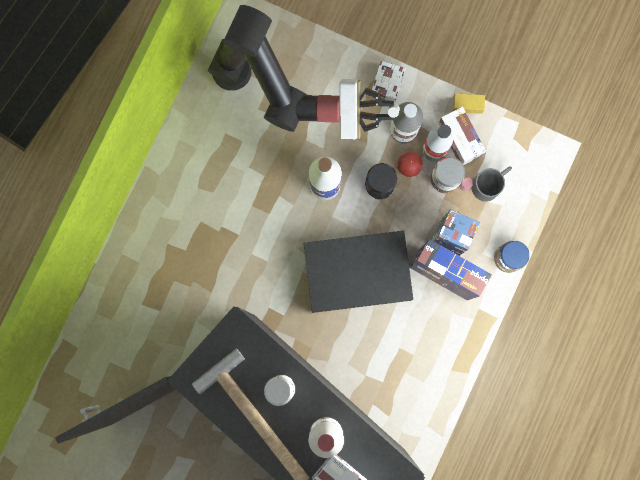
Depth ordering question: the spot at (506, 104) in front of the bottle @ (326, 437) relative to the camera?
no
Which is nearest the camera out of the hammer @ (248, 410) and the mug @ (489, 184)?
hammer
Find the depth of the spot at (162, 51). Report lengths in metres. Leave out the unit.
2.35
